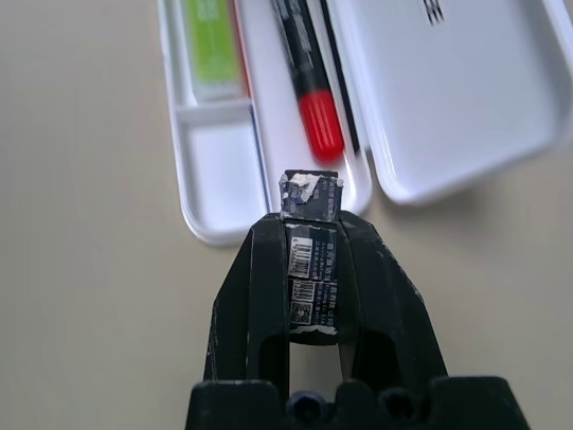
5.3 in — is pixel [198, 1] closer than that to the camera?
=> no
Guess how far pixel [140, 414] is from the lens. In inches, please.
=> ~6.7 in
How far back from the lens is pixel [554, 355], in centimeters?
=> ~20.1 cm
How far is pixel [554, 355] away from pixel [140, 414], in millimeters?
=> ~189 mm
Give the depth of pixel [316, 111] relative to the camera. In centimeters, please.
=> ~20.2 cm
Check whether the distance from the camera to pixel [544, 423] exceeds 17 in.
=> no
